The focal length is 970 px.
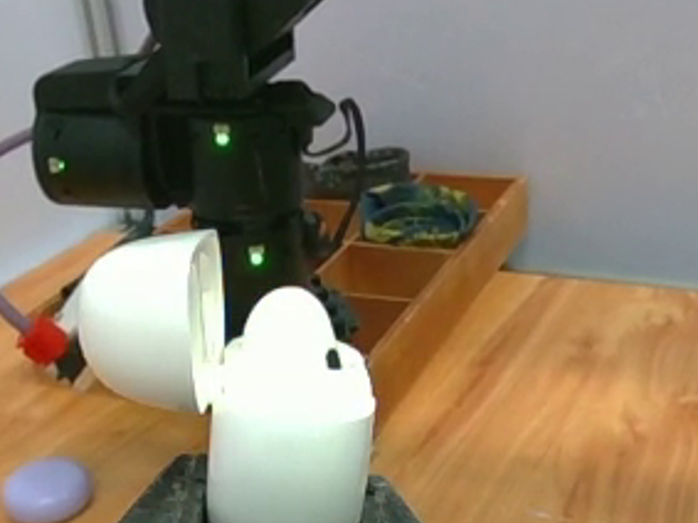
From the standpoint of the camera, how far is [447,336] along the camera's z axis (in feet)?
2.22

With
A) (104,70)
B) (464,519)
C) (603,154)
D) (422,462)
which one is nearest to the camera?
(104,70)

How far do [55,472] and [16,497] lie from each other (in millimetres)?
26

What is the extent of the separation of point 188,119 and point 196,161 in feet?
0.06

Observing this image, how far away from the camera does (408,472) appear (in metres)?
0.53

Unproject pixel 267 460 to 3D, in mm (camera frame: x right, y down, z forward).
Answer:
(-9, 23, 110)

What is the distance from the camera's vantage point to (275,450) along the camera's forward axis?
0.359 feet

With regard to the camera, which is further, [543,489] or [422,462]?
[422,462]

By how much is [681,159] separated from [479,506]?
0.41 metres

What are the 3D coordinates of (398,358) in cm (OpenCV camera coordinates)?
(3.0, 6.0, 59.2)

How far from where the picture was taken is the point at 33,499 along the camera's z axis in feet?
1.65

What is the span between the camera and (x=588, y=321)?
0.68 metres

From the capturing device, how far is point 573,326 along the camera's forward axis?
678 mm

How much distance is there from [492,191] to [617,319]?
7.87 inches

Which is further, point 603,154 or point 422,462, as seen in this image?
point 603,154

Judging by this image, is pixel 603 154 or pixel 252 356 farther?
pixel 603 154

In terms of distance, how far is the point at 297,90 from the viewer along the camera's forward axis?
1.504ft

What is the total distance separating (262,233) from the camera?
0.46 metres

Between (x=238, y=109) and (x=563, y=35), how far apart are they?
43.0 cm

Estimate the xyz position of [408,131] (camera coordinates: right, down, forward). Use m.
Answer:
(0.051, -0.113, 0.878)

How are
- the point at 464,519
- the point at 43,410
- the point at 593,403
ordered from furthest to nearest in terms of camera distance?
the point at 43,410 → the point at 593,403 → the point at 464,519

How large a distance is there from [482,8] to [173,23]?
1.471 ft

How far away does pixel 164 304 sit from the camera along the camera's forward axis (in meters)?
0.11
